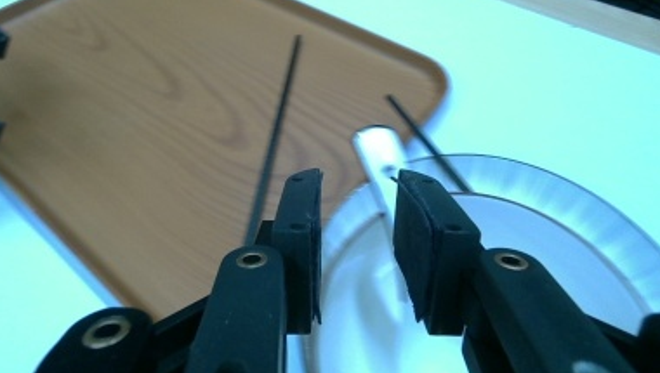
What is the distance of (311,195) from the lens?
9.1 cm

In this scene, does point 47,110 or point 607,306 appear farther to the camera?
point 47,110

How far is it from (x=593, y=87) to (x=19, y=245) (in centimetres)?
41.4

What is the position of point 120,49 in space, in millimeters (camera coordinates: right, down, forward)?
(-181, -119, 322)

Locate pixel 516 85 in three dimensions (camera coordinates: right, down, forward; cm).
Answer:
(14.6, -7.9, 29.5)

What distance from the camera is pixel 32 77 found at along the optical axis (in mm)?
304

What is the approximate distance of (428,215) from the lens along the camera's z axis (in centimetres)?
8.2

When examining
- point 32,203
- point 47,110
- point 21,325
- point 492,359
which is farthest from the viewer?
point 47,110

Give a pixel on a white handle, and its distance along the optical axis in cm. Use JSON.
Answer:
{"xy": [374, 150], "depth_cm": 14.9}

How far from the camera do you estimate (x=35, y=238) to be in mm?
227

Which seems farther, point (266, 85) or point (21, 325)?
point (266, 85)

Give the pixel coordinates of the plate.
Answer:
(567, 214)

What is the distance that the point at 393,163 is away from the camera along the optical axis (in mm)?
148

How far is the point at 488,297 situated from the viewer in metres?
0.07

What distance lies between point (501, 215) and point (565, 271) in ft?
0.10

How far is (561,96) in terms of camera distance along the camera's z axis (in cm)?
28.8

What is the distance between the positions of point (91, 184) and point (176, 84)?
0.10m

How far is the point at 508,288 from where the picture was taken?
0.206 feet

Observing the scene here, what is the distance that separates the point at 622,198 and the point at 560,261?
13.2cm
